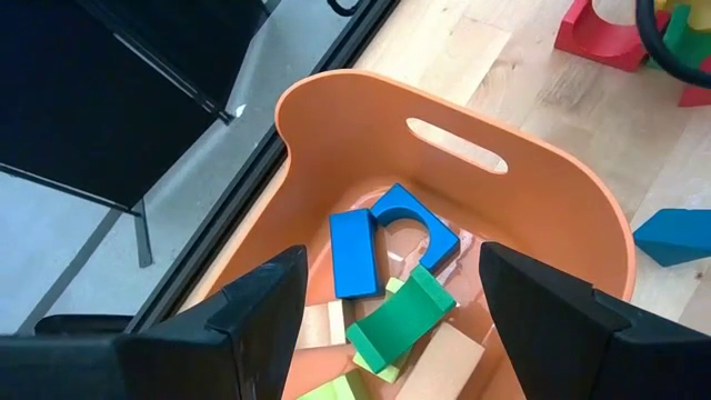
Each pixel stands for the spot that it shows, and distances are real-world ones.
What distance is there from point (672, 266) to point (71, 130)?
1406mm

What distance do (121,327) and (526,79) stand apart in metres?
0.43

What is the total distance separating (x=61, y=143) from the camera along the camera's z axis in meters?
1.09

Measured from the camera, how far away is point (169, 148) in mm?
1360

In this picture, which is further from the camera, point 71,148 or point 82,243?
point 82,243

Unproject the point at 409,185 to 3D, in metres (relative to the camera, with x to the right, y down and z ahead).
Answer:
(0.039, -0.014, 0.274)

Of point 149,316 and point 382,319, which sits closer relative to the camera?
point 382,319

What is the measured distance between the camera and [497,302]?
0.307 ft

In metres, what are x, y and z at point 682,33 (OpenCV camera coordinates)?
(0.221, -0.116, 0.243)

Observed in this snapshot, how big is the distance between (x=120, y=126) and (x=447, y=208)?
4.206ft

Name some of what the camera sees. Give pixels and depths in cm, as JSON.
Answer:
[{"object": "blue bar", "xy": [352, 253], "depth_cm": 25.2}, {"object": "blue arch", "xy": [434, 227], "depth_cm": 24.0}, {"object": "green arch", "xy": [400, 322], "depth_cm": 21.6}]

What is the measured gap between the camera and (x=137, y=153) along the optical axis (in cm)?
128.6

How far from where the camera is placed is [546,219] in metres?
0.19

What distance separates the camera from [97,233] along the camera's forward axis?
145.1 centimetres

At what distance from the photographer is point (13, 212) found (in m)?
1.62

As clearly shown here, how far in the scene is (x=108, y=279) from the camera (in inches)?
53.85

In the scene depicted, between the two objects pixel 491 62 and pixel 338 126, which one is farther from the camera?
pixel 491 62

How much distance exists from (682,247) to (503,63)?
18.1cm
